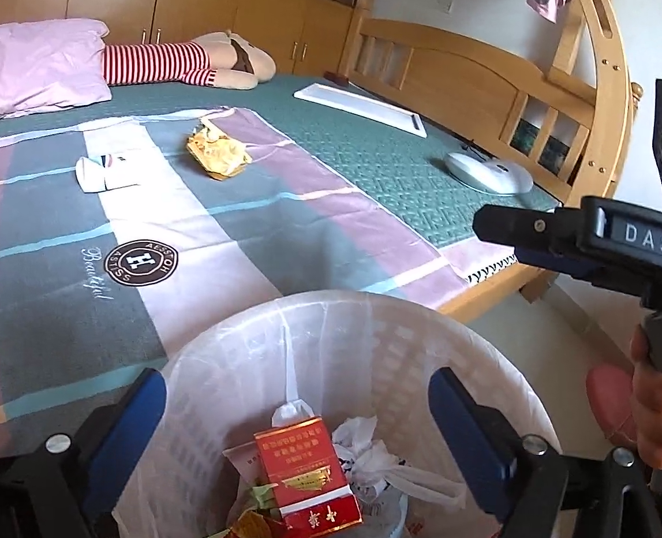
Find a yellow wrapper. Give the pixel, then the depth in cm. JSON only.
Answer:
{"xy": [217, 152], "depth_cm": 51.0}

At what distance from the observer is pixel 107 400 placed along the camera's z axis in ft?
0.72

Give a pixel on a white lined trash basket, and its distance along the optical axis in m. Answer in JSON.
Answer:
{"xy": [367, 321], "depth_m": 0.280}

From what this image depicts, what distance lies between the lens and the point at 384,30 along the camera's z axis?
151.8 centimetres

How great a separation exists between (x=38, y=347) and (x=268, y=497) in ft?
0.74

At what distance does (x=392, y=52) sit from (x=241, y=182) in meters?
1.47

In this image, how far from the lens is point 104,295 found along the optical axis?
11.33 inches

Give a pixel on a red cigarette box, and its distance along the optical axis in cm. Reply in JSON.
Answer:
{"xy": [303, 471], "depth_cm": 23.3}

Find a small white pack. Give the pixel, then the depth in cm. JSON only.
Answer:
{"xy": [105, 172], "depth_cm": 39.7}

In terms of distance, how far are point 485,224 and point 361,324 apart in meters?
0.15

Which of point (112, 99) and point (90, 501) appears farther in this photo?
point (112, 99)

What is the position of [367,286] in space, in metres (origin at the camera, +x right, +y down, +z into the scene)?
(0.043, 0.021, 0.418)

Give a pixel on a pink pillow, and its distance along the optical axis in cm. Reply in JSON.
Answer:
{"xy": [33, 69], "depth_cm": 57.3}

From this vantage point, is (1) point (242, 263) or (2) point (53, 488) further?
(1) point (242, 263)

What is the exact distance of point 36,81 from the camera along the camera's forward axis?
0.58 meters

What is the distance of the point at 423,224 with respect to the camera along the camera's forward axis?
60.1cm

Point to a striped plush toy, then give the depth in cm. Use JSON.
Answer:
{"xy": [189, 60], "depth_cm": 100.5}

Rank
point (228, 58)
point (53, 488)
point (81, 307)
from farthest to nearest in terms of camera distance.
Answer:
point (228, 58) → point (81, 307) → point (53, 488)

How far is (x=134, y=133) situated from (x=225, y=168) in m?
0.26

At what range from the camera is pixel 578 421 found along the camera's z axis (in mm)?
827

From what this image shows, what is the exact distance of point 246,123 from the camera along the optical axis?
2.451 feet

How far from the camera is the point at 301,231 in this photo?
46.7 cm

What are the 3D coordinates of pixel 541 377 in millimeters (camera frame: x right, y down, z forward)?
(670, 333, 939)
